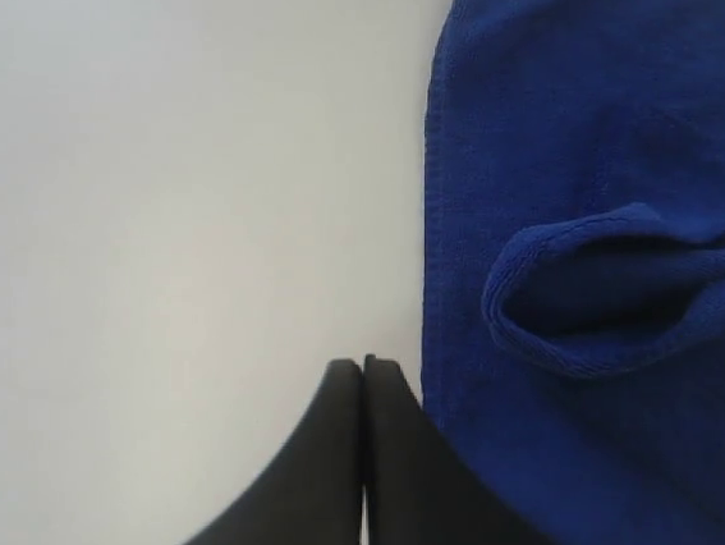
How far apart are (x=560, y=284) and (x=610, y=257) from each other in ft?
0.069

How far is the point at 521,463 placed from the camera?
0.240m

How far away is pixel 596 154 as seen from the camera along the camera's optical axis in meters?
0.253

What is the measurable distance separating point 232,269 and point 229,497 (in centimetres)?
8.5

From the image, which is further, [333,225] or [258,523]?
[333,225]

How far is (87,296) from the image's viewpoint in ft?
0.812

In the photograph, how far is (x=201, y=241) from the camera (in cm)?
25.0

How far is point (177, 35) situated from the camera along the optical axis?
26.2cm

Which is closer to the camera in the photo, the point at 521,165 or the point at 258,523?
the point at 258,523

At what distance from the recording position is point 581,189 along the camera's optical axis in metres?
0.251

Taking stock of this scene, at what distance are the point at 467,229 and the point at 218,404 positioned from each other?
118 millimetres

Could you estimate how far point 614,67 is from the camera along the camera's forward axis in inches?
10.14

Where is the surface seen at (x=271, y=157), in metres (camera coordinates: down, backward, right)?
(-0.047, -0.255, -0.037)

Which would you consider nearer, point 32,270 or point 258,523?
point 258,523

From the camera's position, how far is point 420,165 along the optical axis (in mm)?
254

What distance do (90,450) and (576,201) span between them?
0.209m

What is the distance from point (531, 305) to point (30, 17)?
0.785 feet

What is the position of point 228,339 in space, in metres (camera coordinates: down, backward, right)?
(0.026, -0.245, -0.052)

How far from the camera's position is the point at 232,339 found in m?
0.245

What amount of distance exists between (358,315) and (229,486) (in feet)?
0.259

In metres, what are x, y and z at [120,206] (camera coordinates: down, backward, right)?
(-0.027, -0.252, -0.097)
